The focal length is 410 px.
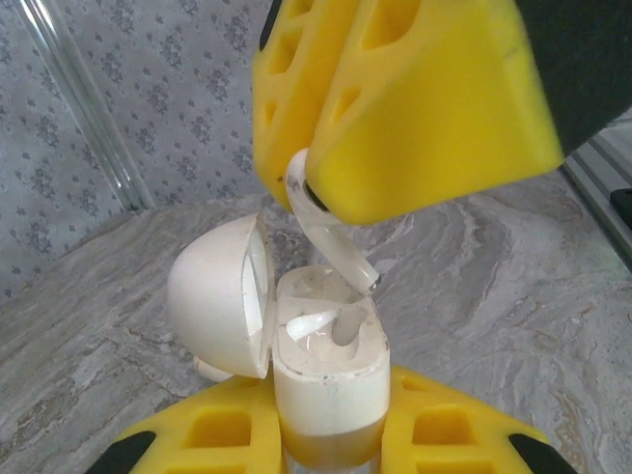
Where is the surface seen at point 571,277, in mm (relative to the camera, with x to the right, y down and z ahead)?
(212, 33, 334)

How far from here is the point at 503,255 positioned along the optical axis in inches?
14.85

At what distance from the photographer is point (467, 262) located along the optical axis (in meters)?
0.380

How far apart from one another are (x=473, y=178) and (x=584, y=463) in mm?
239

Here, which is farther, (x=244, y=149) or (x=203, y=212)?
(x=244, y=149)

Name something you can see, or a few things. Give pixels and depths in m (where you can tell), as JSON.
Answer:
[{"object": "open charging case", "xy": [329, 379], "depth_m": 0.058}, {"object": "earbud", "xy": [339, 244]}]

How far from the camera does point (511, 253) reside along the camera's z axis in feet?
1.239

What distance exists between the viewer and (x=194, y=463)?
5.4 centimetres

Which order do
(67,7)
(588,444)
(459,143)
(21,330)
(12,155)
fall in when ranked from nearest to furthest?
1. (459,143)
2. (588,444)
3. (21,330)
4. (12,155)
5. (67,7)

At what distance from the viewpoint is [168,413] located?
6.5cm

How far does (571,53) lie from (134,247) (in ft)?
1.985

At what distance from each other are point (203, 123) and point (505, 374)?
0.602 meters

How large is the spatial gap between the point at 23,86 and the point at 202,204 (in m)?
0.324

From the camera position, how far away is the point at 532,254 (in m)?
0.369

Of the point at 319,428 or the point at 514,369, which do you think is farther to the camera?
the point at 514,369

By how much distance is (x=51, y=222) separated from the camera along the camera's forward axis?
635mm

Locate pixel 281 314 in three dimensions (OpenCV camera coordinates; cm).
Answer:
(-0.6, 1.3, 7.1)

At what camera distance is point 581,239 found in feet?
1.220
